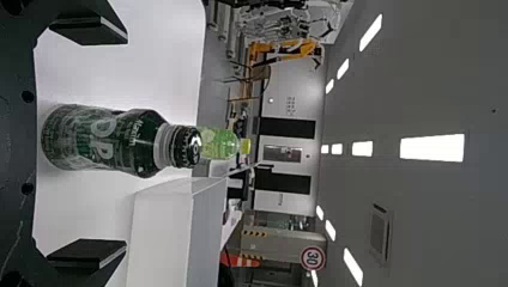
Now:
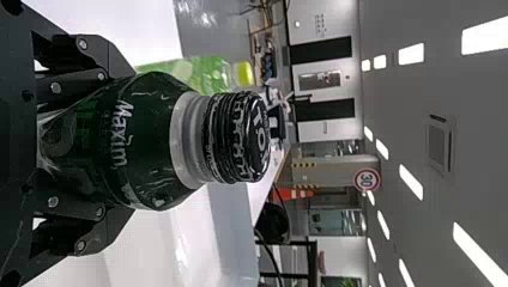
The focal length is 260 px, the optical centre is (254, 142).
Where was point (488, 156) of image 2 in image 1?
[417, 249]
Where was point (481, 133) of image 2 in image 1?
[412, 228]
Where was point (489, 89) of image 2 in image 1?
[419, 190]
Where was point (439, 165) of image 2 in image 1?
[378, 253]
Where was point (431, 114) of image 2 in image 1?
[375, 203]
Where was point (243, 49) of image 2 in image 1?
[220, 112]
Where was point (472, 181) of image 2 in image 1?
[404, 272]
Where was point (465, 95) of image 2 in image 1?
[401, 192]
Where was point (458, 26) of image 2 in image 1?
[398, 134]
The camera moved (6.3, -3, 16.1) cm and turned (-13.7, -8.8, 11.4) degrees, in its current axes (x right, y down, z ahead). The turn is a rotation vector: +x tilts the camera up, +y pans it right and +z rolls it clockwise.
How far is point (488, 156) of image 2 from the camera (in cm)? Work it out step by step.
Match in image 1: (417, 249)
Lens distortion: small
Without the rotation = (417, 249) rotated by (13.7, 8.8, -11.4) degrees = (481, 151)
Parallax in x = 481 - 488 = -7 px, too small to triangulate
Estimated depth ≈ 277.3 cm
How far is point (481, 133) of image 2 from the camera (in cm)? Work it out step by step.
Match in image 1: (412, 228)
Lens distortion: small
Without the rotation = (412, 228) rotated by (13.7, 8.8, -11.4) degrees = (475, 130)
Parallax in x = 475 - 481 = -6 px, too small to triangulate
Estimated depth ≈ 287.1 cm
